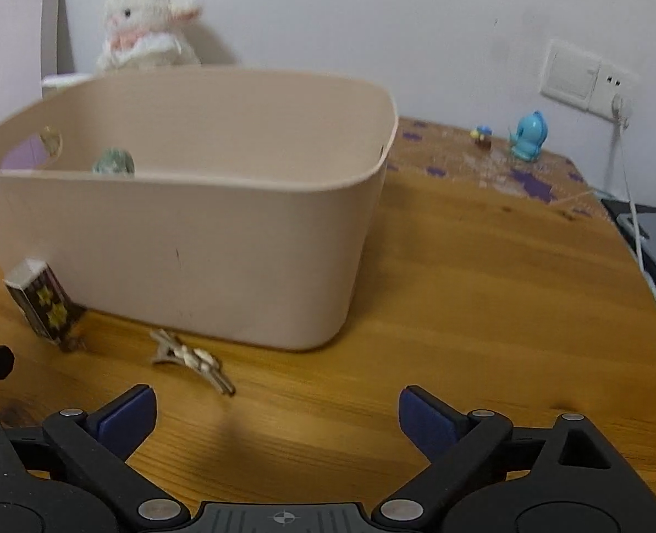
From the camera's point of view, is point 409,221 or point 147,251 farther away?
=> Point 409,221.
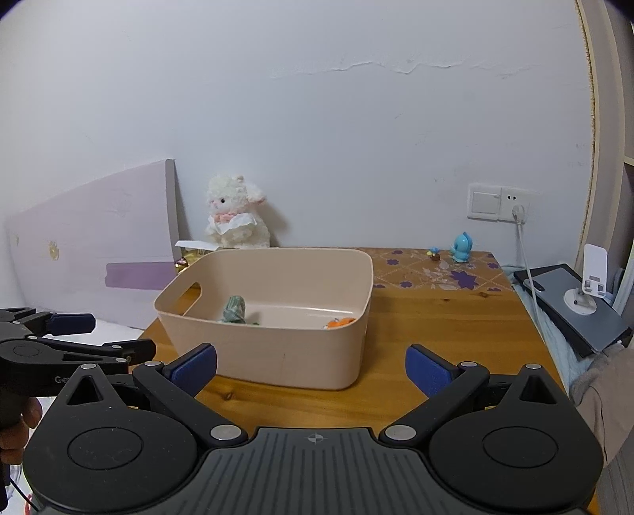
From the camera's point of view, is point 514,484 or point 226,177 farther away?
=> Point 226,177.
